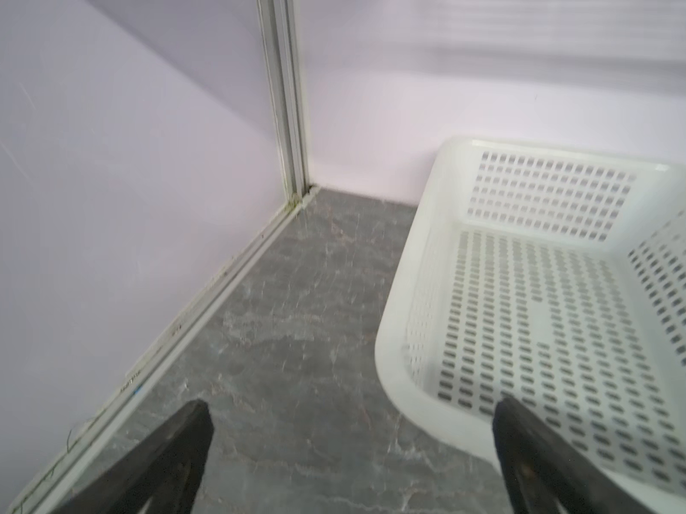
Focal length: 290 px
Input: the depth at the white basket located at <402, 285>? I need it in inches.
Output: Approx. 7.5 in.
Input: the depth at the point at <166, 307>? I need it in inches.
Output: Approx. 12.7 in.
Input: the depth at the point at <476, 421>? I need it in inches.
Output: Approx. 5.1 in.
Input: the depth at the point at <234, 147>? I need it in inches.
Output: Approx. 14.7 in.
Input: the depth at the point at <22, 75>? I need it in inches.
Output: Approx. 7.2 in.
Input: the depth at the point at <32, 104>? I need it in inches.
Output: Approx. 7.5 in.
